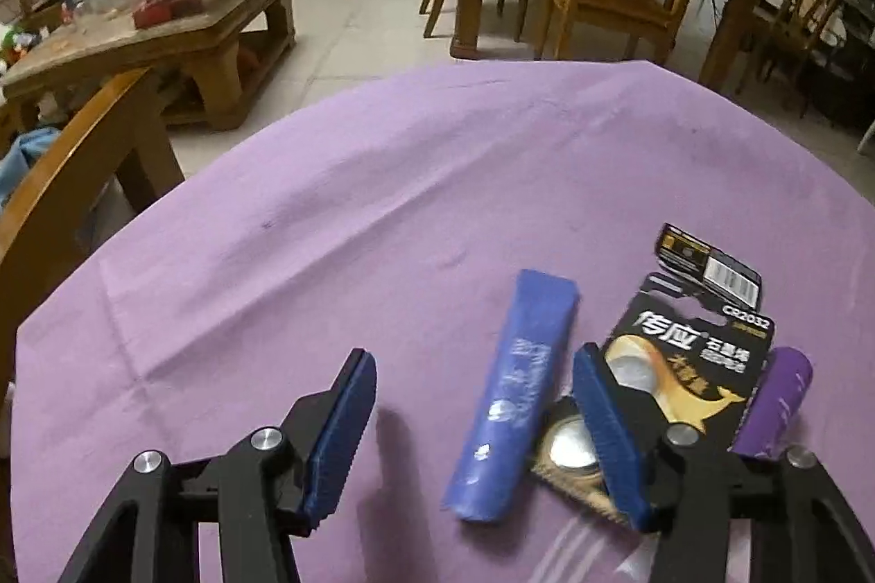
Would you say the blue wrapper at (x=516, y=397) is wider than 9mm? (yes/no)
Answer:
Yes
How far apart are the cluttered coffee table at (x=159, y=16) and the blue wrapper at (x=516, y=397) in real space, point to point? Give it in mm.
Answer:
Best guess: 1656mm.
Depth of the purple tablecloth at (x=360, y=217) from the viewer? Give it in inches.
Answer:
I'd estimate 6.9in.
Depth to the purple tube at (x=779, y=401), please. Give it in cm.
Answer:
Its depth is about 11.2cm.
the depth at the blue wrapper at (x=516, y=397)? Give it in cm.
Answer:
Approximately 12.1cm.
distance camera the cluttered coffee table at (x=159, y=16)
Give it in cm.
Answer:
About 101.1cm.
